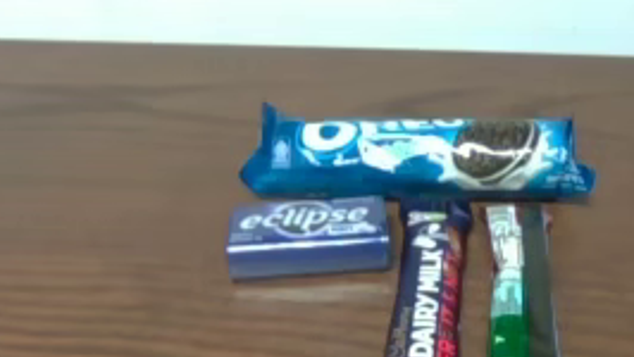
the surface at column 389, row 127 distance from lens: 42.6 centimetres
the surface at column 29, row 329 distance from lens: 37.7 centimetres
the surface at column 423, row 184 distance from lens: 41.0 centimetres
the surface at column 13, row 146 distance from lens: 53.0 centimetres
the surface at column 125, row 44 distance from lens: 66.4 centimetres
